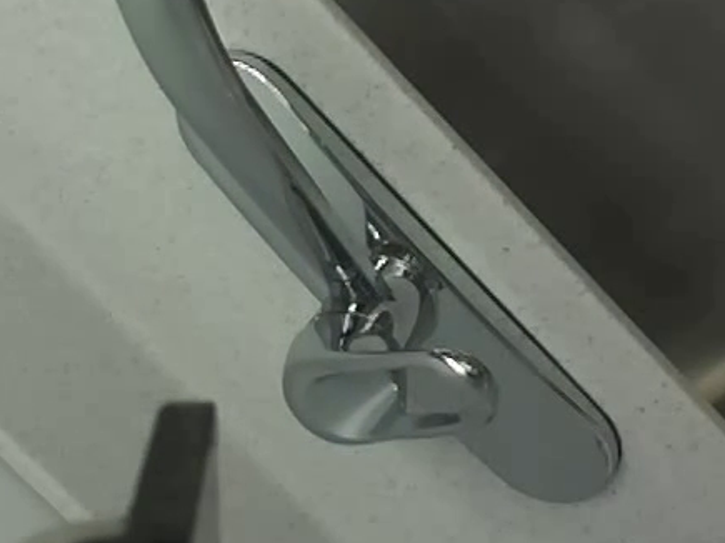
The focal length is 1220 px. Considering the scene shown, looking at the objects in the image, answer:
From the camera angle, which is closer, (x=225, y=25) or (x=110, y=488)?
(x=225, y=25)

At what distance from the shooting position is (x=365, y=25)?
59.8 centimetres

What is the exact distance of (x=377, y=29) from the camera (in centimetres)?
60.0

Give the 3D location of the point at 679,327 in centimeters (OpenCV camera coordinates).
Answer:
(16.5, 2.9, 64.8)

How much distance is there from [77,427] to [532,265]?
0.224 m

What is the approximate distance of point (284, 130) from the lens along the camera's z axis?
0.510m

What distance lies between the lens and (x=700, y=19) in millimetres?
595

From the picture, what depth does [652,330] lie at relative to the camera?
0.646m

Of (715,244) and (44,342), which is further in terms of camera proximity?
(715,244)

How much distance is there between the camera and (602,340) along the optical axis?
1.701 feet

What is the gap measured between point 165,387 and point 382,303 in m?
0.168

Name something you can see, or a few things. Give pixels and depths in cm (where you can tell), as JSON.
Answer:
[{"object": "sink", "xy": [565, 67], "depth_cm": 62.0}, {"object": "spout", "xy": [204, 67]}]

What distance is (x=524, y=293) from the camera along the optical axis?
52.0 centimetres

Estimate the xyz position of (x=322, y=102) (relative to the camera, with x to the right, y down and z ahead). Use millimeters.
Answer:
(-17, -70, 508)

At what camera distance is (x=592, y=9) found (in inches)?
23.86

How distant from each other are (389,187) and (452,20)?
14.1 cm

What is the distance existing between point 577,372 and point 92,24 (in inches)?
10.20

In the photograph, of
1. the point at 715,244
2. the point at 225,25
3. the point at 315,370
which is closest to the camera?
the point at 315,370
